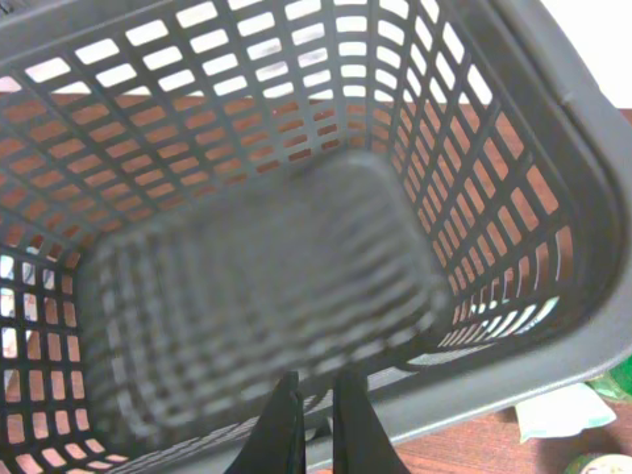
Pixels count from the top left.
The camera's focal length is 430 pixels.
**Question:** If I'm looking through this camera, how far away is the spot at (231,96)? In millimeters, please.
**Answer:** It's 360 millimeters away.

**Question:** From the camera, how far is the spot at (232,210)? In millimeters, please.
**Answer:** I'd say 468 millimeters.

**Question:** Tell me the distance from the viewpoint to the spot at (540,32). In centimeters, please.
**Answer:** The depth is 19.3 centimeters.

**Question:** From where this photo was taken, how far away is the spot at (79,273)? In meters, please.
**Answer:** I'd say 0.454 meters.

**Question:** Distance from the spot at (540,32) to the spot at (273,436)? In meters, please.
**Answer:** Approximately 0.209 meters.

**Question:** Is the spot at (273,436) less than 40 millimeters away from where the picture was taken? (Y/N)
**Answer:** N

